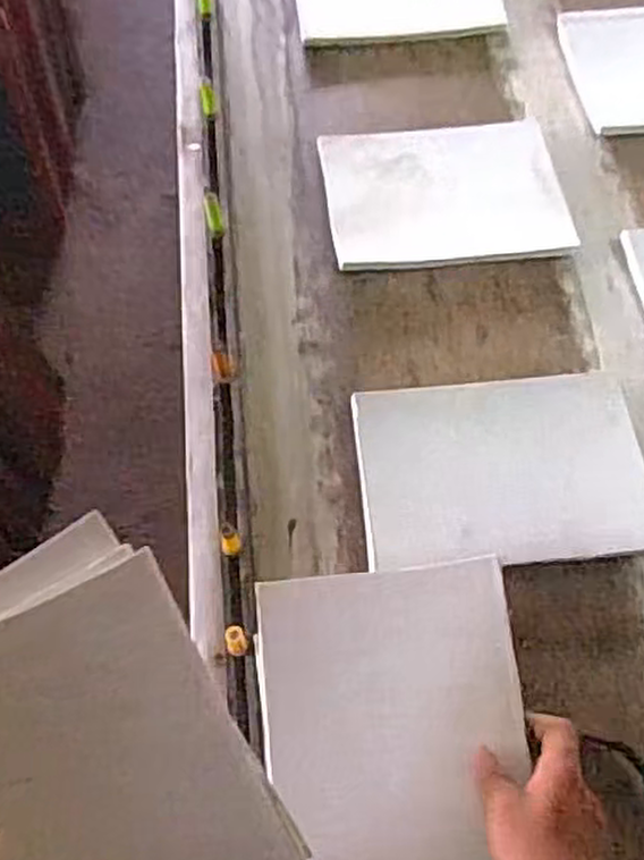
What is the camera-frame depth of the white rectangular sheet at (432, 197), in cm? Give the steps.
Edge pixels: (326, 209), (562, 192)
Physical size across the view ≈ 28.1 cm
Size in the image = √((562 - 326)² + (209 - 192)²) = 237 px
Focal length ≈ 840 px
Depth = focal length · physical size / size in the image = 840 · 28.1 / 237 = 99.6 cm
